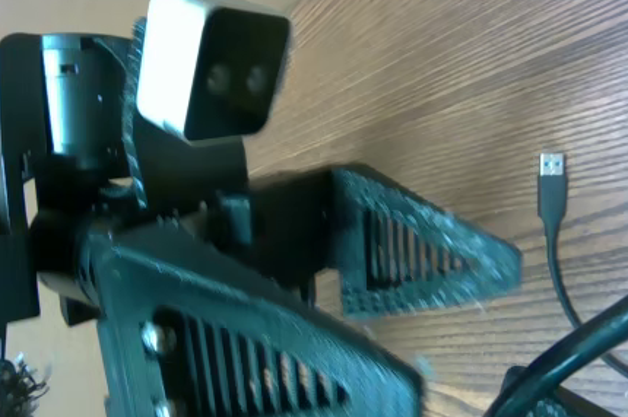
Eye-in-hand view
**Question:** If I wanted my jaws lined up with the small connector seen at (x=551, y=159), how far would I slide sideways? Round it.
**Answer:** Right: 7in.

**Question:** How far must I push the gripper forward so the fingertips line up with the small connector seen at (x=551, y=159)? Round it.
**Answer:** 8in.

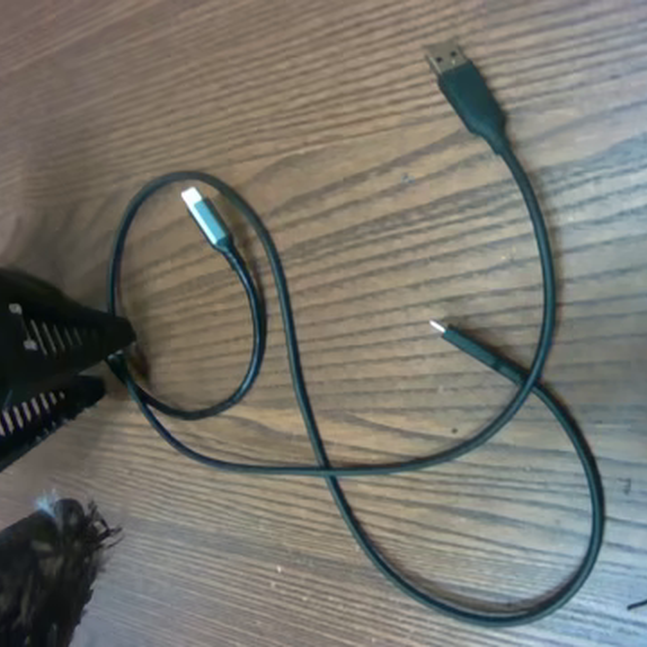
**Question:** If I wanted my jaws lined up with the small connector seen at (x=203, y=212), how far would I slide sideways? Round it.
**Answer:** Left: 4in.

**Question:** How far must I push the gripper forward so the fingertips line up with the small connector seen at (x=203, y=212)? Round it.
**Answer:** 8in.

